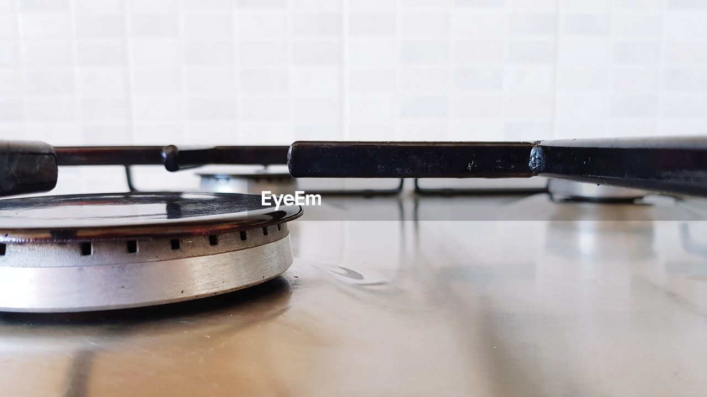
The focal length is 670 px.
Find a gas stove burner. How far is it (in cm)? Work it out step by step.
Position in the image: (248, 182)
Edges: (201, 181), (296, 183)
Span in the image = √((296 - 201)² + (183 - 181)²) = 95 px
Actual span ≈ 6.3 cm
Distance = focal length · actual span / span in the image = 670 · 6.3 / 95 = 44.4 cm
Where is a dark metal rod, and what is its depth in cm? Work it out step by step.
Position in the image: (409, 160)
Edges: (288, 160), (527, 160)
Span in the image = 527 - 288 = 239 px
Actual span ≈ 8.6 cm
Distance = focal length · actual span / span in the image = 670 · 8.6 / 239 = 24.1 cm
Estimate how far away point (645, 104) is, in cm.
57.9
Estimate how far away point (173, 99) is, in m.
0.577
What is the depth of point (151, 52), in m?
0.574
